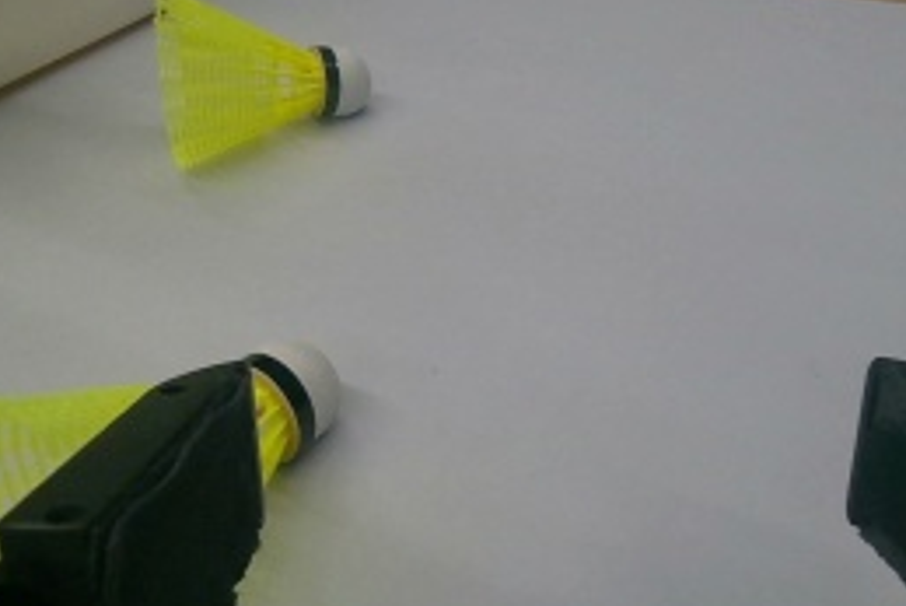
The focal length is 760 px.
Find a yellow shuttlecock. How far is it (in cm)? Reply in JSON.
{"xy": [250, 82], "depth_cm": 28.7}
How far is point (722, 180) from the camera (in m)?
0.270
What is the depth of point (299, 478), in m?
0.187
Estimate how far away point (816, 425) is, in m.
0.191
